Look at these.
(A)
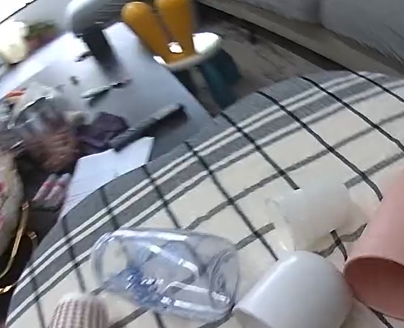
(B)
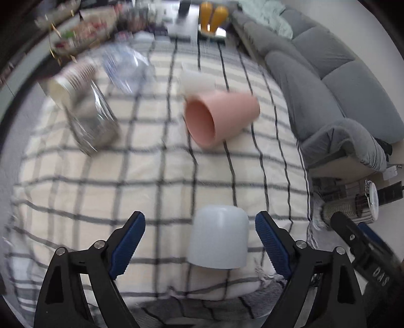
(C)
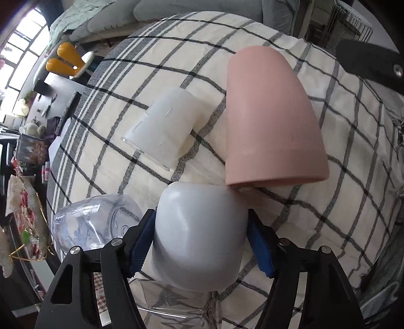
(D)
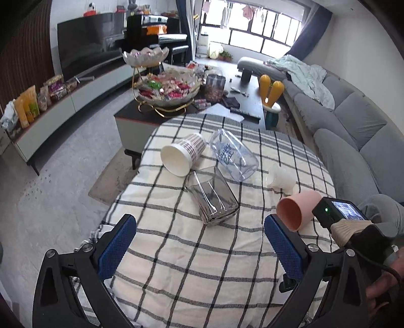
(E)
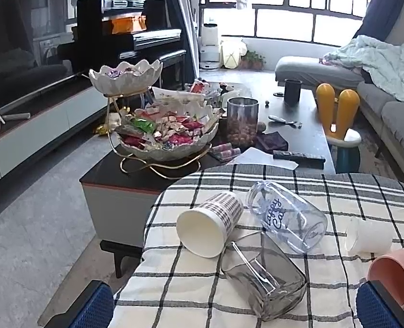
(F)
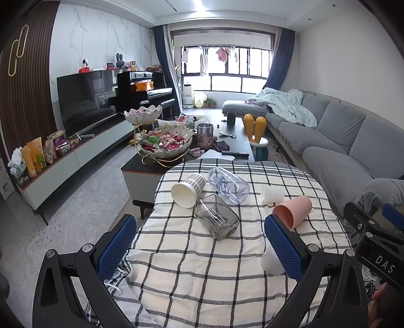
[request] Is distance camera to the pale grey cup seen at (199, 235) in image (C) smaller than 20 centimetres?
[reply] yes
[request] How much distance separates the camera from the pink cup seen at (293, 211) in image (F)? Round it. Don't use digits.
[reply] twenty-nine centimetres
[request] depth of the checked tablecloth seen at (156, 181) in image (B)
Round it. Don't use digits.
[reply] twenty centimetres
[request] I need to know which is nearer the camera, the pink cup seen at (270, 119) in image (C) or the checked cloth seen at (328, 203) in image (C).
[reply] the pink cup
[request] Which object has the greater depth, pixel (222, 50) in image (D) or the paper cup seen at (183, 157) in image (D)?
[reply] pixel (222, 50) in image (D)
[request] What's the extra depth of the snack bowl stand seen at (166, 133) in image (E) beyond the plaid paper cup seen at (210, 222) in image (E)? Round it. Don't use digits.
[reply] forty-two centimetres
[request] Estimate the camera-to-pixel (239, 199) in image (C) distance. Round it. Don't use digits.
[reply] ten centimetres
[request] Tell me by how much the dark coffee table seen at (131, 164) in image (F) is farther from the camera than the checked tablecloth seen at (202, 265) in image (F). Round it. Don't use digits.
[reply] fifty-one centimetres
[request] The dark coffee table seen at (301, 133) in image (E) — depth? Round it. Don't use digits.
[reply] one hundred four centimetres
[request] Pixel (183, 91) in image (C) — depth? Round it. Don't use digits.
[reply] twelve centimetres
